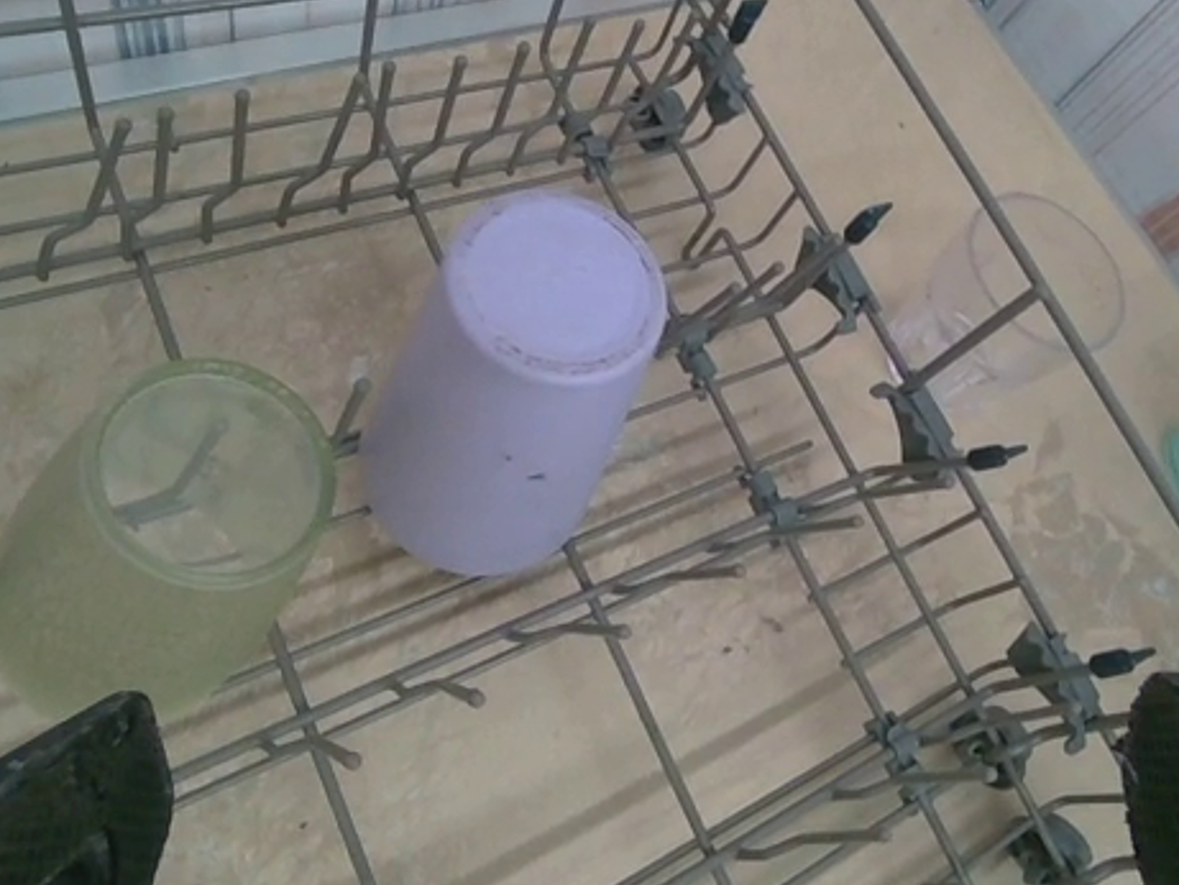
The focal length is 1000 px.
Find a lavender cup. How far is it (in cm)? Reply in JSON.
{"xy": [517, 382], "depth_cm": 25.5}
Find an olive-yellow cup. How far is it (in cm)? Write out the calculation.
Position in the image: (154, 535)
Edges: (37, 479), (279, 612)
Size in pixels = sqrt((279 - 37)**2 + (612 - 479)**2) = 276 px
Real size ~ 6.6 cm
Depth = focal length * real size / size in pixels = 1000 * 6.6 / 276 = 23.9 cm
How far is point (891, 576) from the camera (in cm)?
46.0
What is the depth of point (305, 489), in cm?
24.4
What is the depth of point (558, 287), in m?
0.26
